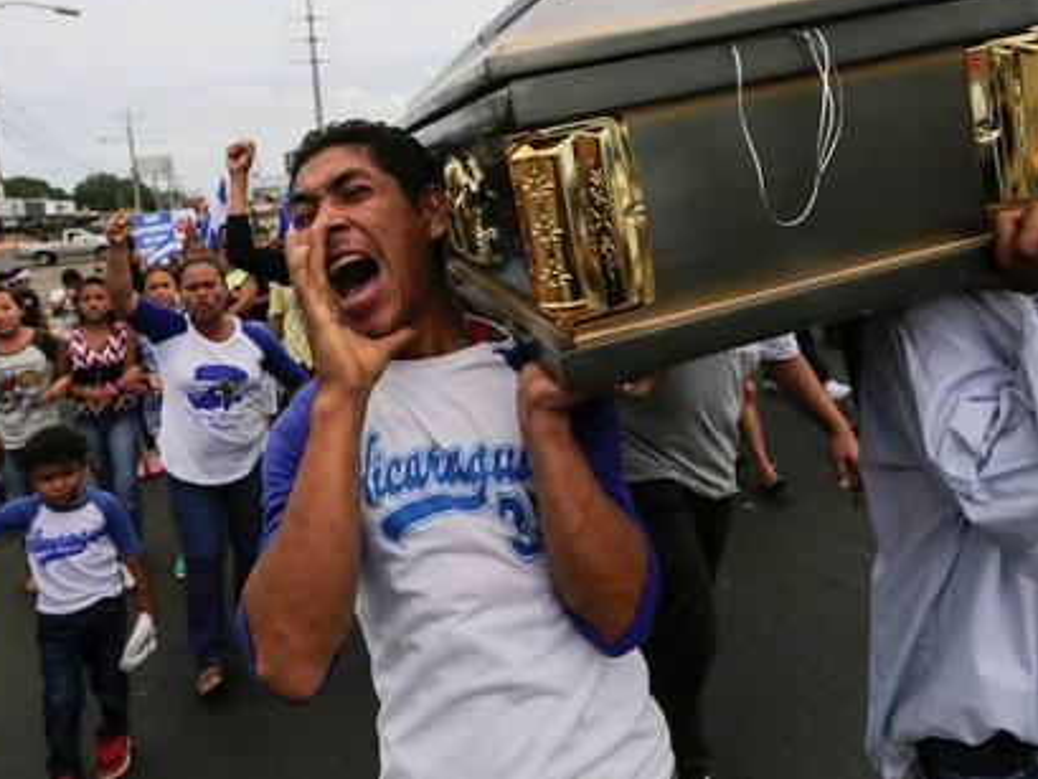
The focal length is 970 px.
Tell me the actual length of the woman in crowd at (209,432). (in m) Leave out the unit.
1.35

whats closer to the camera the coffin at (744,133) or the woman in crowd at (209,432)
coffin

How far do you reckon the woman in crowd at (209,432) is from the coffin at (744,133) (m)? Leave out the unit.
2.39

